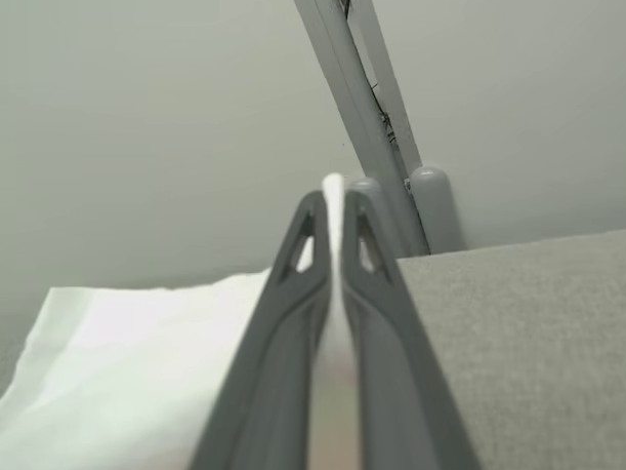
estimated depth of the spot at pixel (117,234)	0.661 m
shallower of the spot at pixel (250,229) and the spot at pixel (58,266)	the spot at pixel (250,229)
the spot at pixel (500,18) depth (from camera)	0.392 m
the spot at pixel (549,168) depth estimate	0.470 m
